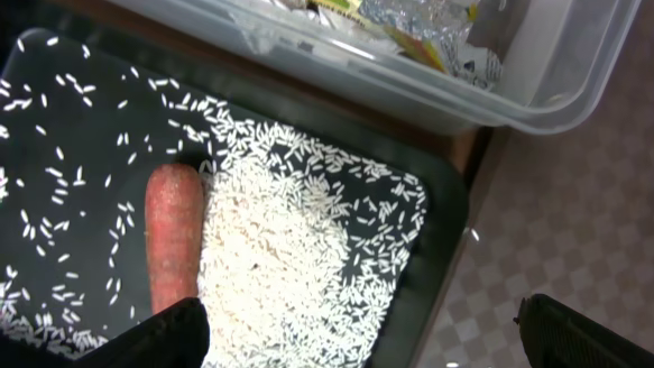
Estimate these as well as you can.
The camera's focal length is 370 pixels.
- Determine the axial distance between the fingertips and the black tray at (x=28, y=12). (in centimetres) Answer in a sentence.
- For the fingertips to be even with the black tray at (x=28, y=12), the arm must advance 14.7 cm.
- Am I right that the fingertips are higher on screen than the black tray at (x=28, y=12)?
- No.
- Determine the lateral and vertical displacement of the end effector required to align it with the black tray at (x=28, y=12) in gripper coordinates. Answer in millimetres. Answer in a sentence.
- Aligning the claw with the black tray at (x=28, y=12) in the gripper's frame takes 180 mm to the left and 71 mm up.
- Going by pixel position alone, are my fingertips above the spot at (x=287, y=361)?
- Yes.
